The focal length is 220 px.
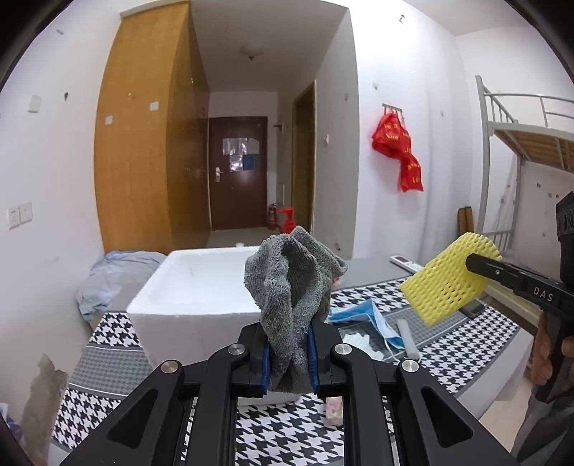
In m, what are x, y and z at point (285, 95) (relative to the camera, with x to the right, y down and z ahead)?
(-0.063, -2.468, 2.921)

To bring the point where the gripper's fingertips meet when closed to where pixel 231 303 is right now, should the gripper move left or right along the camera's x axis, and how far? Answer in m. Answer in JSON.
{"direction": "left", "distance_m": 0.052}

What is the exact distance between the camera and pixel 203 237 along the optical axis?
110.11 inches

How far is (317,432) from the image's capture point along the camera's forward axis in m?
0.198

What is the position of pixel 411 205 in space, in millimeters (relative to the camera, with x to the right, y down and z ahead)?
(1015, -361, 1610)

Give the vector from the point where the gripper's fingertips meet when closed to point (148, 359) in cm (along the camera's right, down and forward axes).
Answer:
(-15.2, 8.5, 5.2)

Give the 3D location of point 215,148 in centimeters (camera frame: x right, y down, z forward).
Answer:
(-128.5, -175.6, 341.2)

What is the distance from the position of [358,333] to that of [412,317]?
15.8 centimetres

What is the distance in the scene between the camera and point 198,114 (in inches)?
89.60

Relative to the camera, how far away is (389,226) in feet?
5.281

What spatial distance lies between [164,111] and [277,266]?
5.008 feet

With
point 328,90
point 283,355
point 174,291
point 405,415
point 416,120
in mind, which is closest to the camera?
point 405,415

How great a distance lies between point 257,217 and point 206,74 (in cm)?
267.1

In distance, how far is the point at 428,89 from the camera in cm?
129.2

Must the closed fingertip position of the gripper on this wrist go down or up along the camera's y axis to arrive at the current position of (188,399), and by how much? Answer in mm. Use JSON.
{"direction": "down", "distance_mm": 20}

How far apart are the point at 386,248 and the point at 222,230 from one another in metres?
2.977

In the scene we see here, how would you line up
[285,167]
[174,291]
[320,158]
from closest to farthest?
[174,291], [320,158], [285,167]

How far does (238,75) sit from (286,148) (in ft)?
4.696

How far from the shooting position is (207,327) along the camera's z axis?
0.586 ft

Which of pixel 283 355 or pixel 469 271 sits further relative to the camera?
pixel 469 271

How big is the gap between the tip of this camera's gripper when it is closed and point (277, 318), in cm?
5.0

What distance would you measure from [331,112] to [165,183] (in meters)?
1.453

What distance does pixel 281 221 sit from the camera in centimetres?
366.9

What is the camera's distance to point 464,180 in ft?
5.629

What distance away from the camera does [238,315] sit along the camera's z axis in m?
0.180

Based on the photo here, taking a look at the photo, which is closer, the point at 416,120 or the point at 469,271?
the point at 469,271

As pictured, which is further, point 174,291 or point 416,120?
point 416,120
